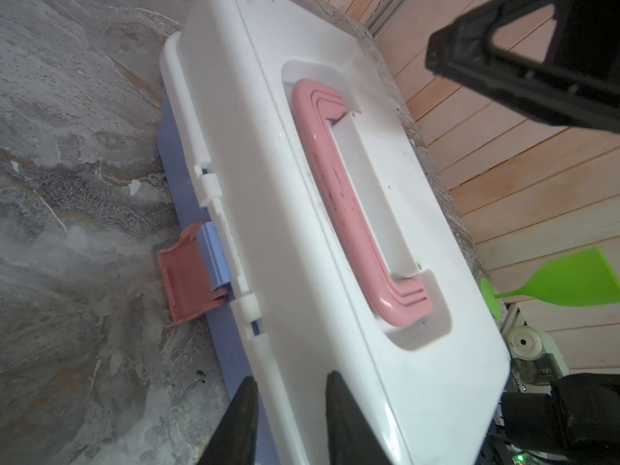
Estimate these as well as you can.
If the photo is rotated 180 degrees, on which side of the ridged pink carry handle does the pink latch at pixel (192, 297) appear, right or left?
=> right
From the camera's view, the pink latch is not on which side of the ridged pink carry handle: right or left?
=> right
